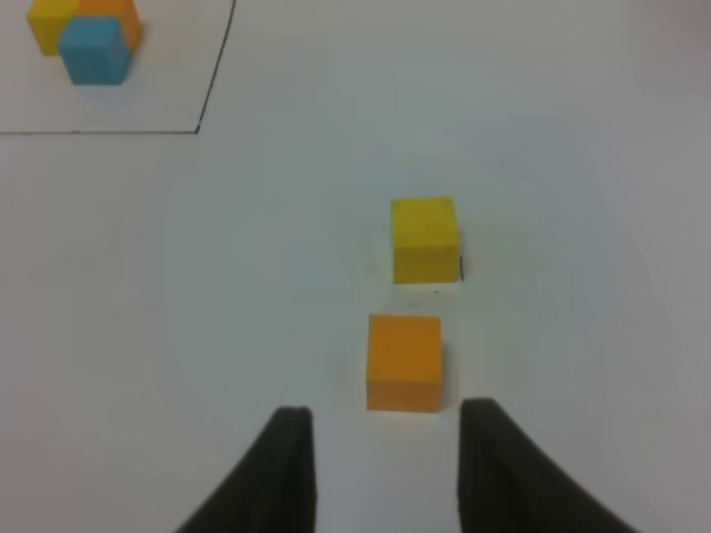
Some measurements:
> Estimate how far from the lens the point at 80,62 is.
0.541m.
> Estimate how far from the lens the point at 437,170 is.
0.497m.
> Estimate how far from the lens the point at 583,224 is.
0.463m.
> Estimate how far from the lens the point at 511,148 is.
0.510m.
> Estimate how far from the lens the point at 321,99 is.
0.549m.
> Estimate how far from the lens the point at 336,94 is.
0.552m.
